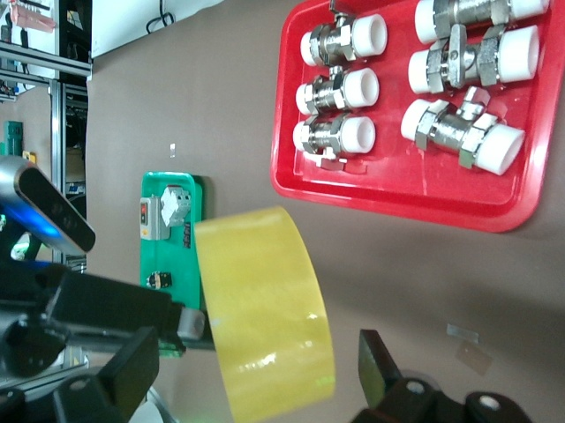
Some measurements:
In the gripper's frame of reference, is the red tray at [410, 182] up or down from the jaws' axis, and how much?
Move 0.068 m up.

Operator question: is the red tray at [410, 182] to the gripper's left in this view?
nope

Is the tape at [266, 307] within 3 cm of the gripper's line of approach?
yep

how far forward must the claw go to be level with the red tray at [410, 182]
Still 0.227 m.

